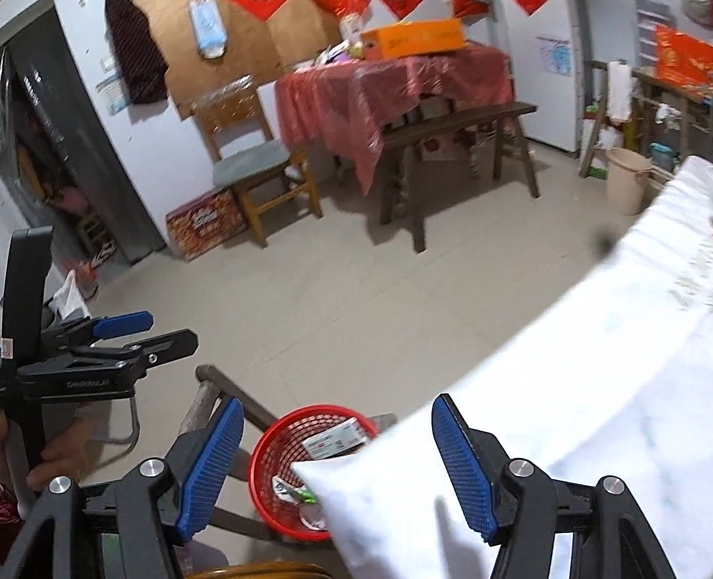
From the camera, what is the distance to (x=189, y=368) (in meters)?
1.195

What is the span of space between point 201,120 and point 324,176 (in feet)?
2.817

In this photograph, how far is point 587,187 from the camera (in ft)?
5.275

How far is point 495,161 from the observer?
5.764 feet

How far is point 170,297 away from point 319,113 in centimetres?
116.9

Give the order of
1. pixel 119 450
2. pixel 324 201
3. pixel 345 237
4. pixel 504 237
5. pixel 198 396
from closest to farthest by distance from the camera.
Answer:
pixel 198 396 → pixel 119 450 → pixel 504 237 → pixel 345 237 → pixel 324 201

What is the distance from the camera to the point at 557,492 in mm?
69

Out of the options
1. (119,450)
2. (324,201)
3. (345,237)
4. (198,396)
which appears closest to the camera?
(198,396)

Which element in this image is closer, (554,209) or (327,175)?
(554,209)

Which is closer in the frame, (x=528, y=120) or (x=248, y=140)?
(x=248, y=140)

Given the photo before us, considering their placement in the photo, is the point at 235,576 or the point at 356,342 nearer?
the point at 235,576

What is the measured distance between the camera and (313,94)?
1.342 meters

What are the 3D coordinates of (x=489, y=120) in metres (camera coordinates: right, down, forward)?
(0.603, -0.770, 1.330)

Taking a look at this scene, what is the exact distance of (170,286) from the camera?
1692mm

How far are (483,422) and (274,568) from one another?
21.6 centimetres

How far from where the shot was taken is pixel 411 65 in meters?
1.110

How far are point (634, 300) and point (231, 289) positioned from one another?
5.048 ft

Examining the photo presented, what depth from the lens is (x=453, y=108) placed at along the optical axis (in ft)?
4.721

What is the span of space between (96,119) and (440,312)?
6.499 feet

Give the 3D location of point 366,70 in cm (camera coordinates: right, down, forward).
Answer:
(4.5, -80.5, 106.9)

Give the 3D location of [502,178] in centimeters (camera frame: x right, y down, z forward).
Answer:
(85.2, -65.6, 180.4)

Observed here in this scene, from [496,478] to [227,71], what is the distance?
6.793 feet

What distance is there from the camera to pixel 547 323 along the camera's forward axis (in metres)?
0.212
